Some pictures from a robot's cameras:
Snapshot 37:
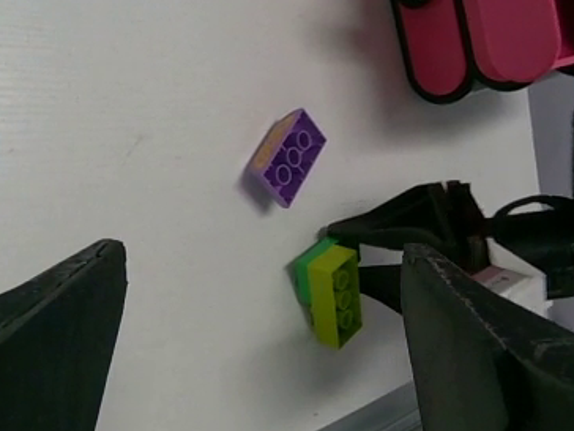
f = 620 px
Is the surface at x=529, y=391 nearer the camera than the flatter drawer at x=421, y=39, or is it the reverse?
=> surface at x=529, y=391
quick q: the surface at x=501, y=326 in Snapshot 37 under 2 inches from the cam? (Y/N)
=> N.
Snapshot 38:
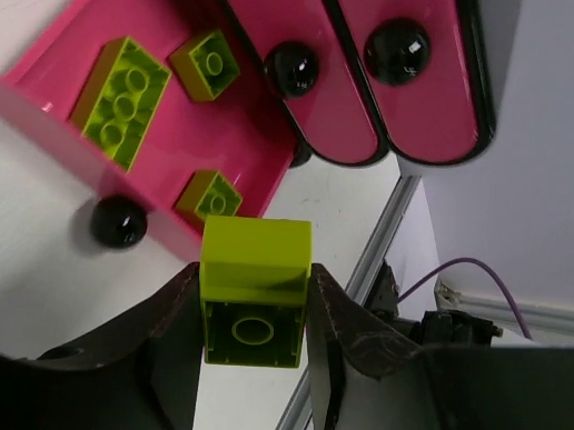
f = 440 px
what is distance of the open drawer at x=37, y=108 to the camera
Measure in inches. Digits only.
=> 6.7
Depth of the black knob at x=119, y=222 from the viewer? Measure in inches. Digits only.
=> 8.6
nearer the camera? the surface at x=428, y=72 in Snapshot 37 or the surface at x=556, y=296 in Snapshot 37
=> surface at x=556, y=296 in Snapshot 37
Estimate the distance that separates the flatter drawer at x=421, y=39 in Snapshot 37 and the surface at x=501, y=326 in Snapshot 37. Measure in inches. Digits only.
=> 18.5
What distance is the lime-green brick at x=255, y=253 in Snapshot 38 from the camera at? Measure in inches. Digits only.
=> 5.0
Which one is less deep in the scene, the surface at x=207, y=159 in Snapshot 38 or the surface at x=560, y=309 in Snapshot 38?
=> surface at x=207, y=159 in Snapshot 38
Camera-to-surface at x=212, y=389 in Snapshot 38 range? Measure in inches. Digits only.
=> 13.1
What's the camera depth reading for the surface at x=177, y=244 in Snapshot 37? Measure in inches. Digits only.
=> 14.4
